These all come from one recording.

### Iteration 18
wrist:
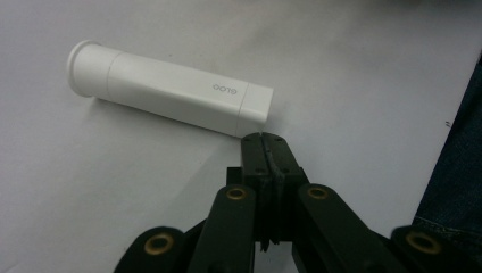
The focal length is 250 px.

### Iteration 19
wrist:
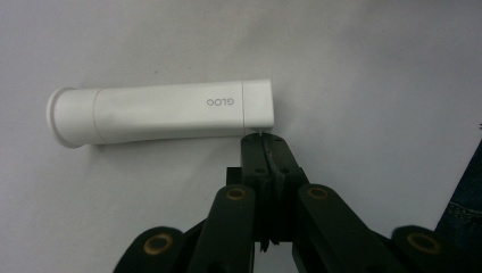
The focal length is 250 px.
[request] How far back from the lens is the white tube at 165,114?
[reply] 9.8cm
